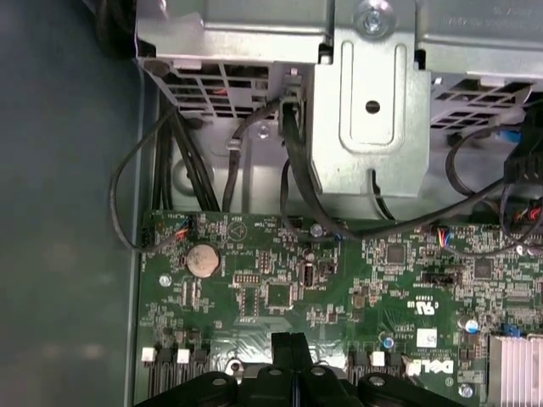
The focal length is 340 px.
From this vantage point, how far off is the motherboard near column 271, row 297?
213 mm
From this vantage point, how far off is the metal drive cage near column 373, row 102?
136 mm
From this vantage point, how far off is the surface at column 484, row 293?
217 mm
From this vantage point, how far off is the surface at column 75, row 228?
144 mm
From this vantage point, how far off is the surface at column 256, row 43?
137 mm
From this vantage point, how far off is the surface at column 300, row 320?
213 mm
